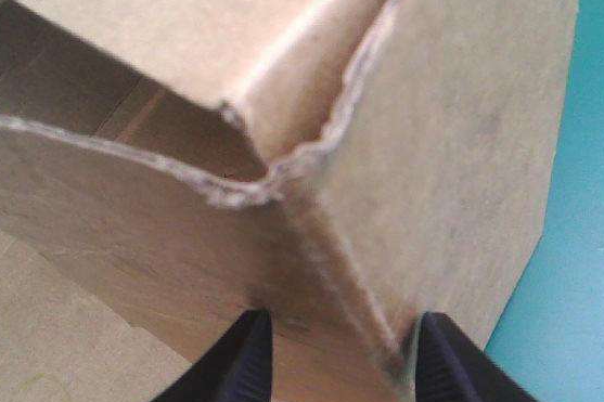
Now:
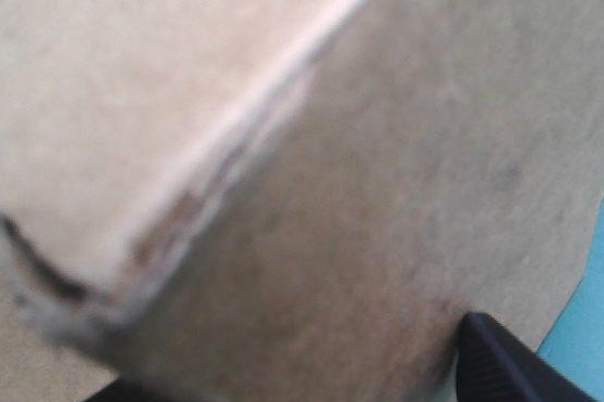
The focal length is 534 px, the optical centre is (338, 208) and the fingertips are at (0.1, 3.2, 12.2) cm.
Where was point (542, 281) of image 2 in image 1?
[514, 228]
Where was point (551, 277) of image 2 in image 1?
[520, 226]
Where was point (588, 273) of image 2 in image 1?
[547, 229]
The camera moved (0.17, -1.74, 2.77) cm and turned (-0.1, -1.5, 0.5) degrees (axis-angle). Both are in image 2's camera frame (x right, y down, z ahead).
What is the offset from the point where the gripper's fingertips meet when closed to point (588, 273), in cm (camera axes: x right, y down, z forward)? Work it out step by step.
Match in image 1: (547, 229)
Lens distortion: small
With the camera's turn undone = (547, 229) rotated by (0.1, 1.5, -0.5) degrees = (563, 226)
Shift in y = 226 - 273 = -47 px
Pixels from centre = 226 - 208 = 18 px
Depth = (focal length * move down - pixels from centre * move ahead) / shift = (534 * (-1.74) - 18 * 2.77) / (-47) = (-929.16 - 49.86) / (-47) = -979.02 / (-47) = 20.8 cm
Right of the camera = (x - centre x) * depth / focal length = (588 - 338) * 20.8 / 534 = 9.7 cm
Down from the camera = (y - centre y) * depth / focal length = (273 - 208) * 20.8 / 534 = 2.5 cm
Offset = (right, down, depth) - fingertips = (9.7, 2.5, 20.8) - (0.1, 3.2, 12.2) = (9.6, -0.7, 8.6) cm
Between the fingers? no
